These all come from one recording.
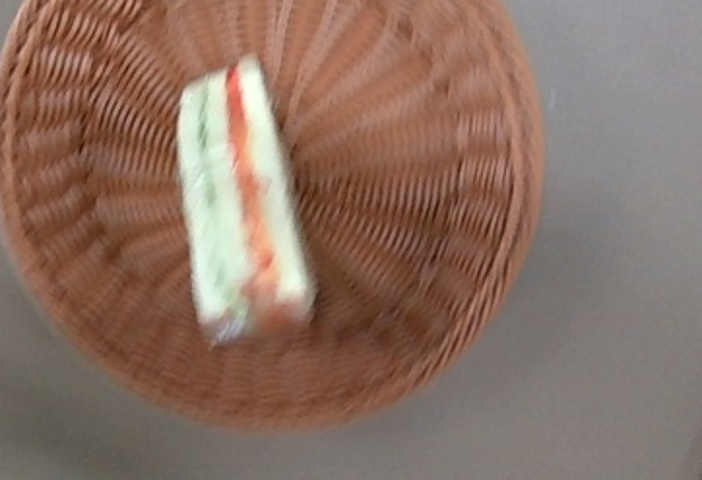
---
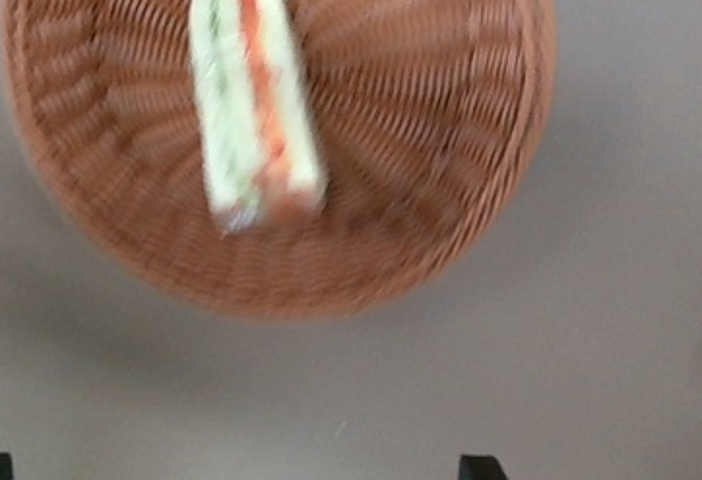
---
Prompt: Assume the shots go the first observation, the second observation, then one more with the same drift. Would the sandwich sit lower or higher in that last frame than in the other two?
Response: Higher.

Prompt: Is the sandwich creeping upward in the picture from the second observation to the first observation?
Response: No.

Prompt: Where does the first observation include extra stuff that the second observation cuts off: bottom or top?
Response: Top.

